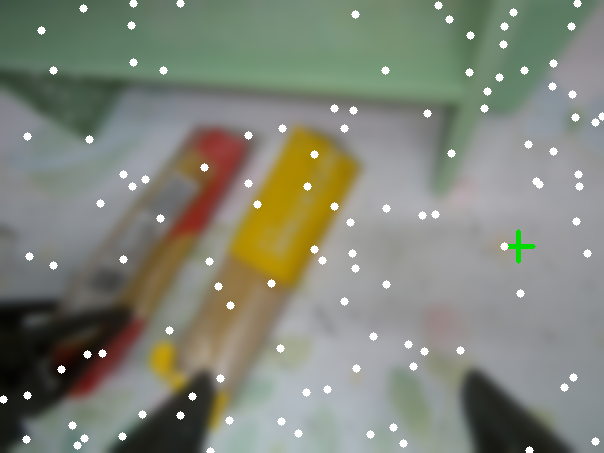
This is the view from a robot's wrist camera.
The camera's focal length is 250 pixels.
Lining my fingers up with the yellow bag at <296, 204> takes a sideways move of 0.038 m left.
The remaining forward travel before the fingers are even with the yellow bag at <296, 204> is 0.177 m.
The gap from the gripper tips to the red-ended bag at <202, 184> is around 0.249 m.
